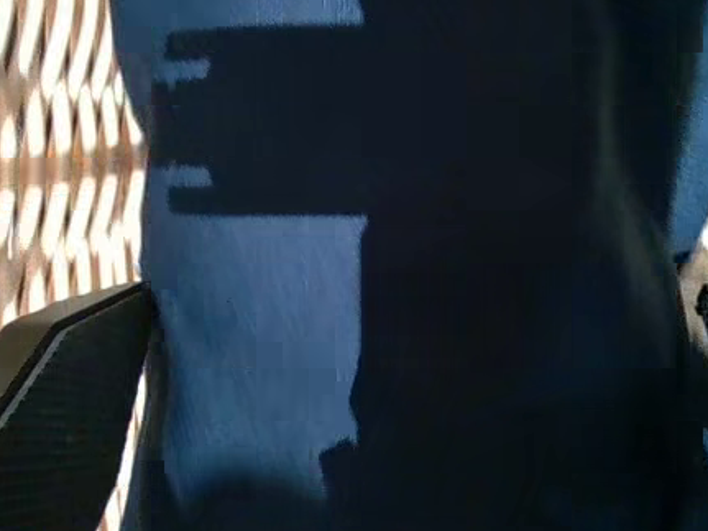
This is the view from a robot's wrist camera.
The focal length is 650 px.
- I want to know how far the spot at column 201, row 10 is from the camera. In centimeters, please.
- I'd estimate 10.4 cm.
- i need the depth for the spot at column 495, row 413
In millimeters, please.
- Roughly 113 mm.
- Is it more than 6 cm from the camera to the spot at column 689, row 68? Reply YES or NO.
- YES
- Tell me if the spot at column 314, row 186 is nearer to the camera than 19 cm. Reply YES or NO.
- YES
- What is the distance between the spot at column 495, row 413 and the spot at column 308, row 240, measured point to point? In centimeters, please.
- roughly 4.4 cm
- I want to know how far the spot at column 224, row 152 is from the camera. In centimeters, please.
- 10.5 cm.
